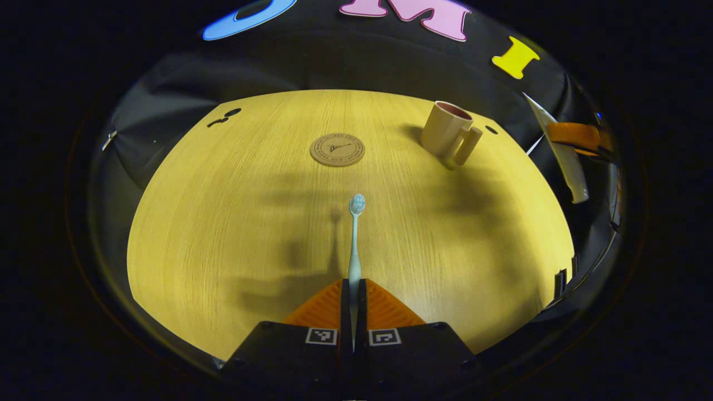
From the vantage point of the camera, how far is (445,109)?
0.830 feet

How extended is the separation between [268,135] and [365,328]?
36.1 centimetres

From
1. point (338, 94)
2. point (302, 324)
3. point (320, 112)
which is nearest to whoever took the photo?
point (302, 324)

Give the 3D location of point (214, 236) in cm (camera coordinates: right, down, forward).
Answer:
(-17.8, 4.6, 17.1)

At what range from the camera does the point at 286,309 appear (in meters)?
0.141

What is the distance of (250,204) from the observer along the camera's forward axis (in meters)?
0.204

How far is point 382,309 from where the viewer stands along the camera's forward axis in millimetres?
92

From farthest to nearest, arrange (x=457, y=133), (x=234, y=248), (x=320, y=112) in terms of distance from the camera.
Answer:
(x=320, y=112), (x=457, y=133), (x=234, y=248)

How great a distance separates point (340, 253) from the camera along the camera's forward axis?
0.183 meters

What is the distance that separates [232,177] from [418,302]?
31.4cm

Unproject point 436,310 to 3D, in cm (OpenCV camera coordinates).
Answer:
(8.9, 13.1, 14.9)

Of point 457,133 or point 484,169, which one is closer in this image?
point 457,133

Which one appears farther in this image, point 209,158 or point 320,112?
point 320,112

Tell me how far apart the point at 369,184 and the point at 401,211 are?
0.197 ft

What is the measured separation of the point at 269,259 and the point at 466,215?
0.265 metres

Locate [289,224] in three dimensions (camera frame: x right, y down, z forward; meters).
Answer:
(-0.077, 0.025, 0.196)

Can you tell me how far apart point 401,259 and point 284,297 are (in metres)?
0.132

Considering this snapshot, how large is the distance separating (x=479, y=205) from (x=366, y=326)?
26.3cm

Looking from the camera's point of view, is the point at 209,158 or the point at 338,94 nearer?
the point at 209,158

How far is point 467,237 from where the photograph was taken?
20.4cm

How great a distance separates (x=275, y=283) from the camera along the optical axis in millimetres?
155

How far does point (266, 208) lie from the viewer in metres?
0.204

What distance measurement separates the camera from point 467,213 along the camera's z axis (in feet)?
0.746
